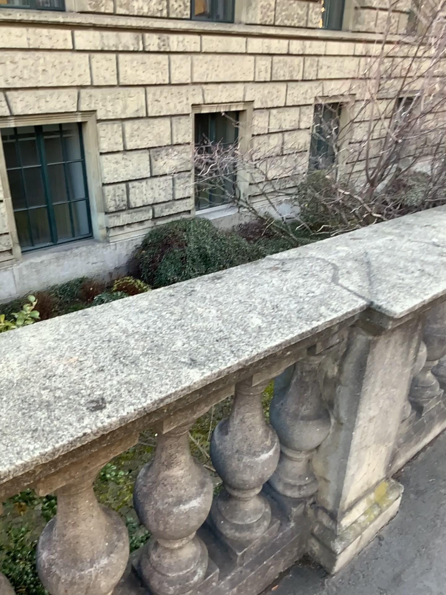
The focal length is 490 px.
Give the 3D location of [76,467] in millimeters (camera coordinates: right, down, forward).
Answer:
(-263, 318, 885)

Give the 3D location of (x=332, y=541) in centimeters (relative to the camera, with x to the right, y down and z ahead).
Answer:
(37, 85, 166)

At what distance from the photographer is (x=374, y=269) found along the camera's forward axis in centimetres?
132

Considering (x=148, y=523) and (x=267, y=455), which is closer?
(x=148, y=523)

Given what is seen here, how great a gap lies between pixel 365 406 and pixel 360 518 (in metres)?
0.55

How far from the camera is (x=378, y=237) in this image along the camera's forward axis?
1590 millimetres

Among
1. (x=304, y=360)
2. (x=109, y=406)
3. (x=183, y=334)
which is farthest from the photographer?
(x=304, y=360)

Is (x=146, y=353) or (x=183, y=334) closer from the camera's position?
(x=146, y=353)

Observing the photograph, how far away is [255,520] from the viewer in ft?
4.91

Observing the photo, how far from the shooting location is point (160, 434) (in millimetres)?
1147

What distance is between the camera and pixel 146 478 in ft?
3.91

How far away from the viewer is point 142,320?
96 cm

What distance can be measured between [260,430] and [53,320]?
65 cm

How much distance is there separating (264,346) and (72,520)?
539mm

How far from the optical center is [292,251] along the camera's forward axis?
141cm

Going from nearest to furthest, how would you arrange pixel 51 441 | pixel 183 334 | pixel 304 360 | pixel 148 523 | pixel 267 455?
1. pixel 51 441
2. pixel 183 334
3. pixel 148 523
4. pixel 267 455
5. pixel 304 360

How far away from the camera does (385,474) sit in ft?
6.42

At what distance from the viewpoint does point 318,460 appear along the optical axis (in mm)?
1614

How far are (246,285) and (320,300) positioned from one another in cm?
18

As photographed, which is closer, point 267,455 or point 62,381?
point 62,381

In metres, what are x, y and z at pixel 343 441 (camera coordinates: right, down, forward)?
(0.38, 0.47, 1.53)

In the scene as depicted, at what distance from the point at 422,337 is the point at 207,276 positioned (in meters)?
0.81

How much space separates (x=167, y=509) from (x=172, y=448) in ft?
0.50
